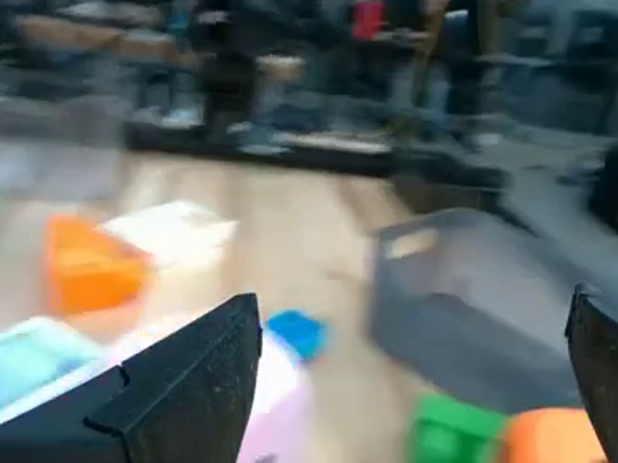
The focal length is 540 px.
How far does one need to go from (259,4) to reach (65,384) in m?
0.371

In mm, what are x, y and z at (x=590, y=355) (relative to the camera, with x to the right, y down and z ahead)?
(50, 22, 90)

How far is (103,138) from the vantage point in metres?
0.544

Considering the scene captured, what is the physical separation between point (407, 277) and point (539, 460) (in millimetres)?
244

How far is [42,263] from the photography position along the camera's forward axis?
17.58 inches

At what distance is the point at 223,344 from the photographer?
8.7cm

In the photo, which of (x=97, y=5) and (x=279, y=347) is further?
(x=97, y=5)

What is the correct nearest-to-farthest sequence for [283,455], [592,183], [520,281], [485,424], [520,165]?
1. [283,455]
2. [485,424]
3. [520,281]
4. [592,183]
5. [520,165]

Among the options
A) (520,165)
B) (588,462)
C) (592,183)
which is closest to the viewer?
(588,462)

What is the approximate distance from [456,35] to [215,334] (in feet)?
15.475

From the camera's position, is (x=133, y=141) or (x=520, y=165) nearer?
(x=133, y=141)

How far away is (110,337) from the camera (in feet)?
1.230

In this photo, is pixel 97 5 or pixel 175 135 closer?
pixel 175 135

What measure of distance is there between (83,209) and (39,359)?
0.249 m

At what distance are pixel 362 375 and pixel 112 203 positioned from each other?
1.070 ft

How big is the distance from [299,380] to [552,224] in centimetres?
323.5

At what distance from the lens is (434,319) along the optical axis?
1.181ft

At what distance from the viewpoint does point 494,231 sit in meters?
0.450

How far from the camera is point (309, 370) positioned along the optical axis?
37.1 centimetres

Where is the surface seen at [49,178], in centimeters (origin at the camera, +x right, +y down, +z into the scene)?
(-24.6, -5.1, 54.7)

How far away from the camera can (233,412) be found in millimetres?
92

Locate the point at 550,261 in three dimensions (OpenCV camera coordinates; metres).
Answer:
(0.199, 0.024, 0.425)

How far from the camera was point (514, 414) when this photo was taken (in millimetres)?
332
